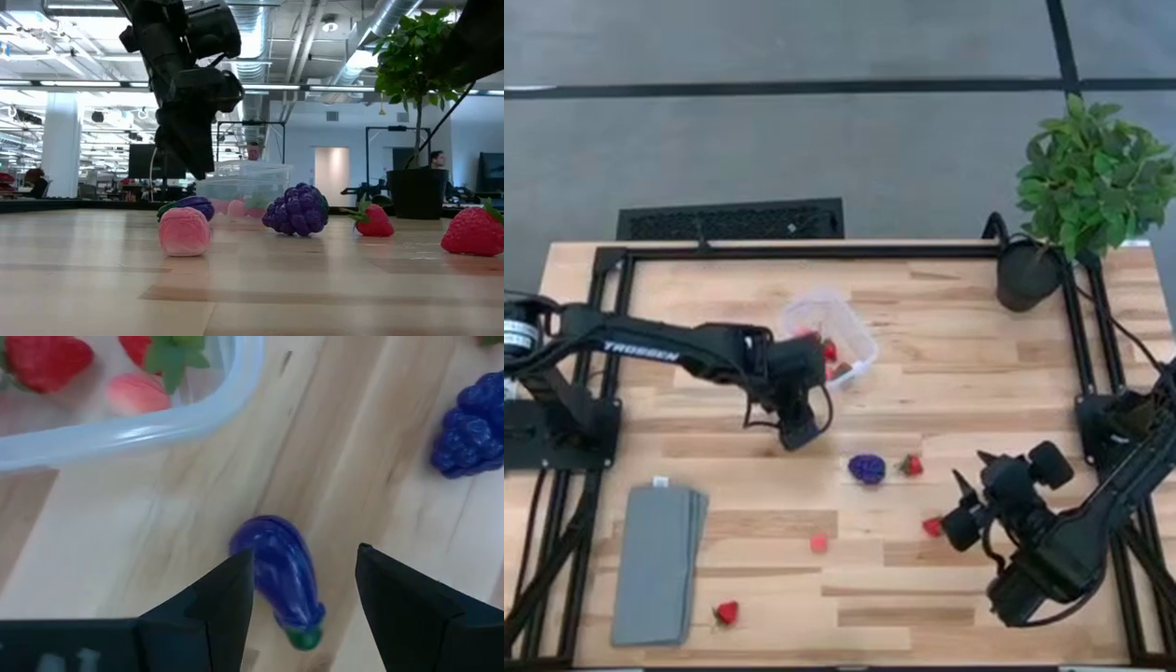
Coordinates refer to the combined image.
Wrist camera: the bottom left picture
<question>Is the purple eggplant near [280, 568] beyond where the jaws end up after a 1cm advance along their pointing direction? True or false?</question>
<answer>True</answer>
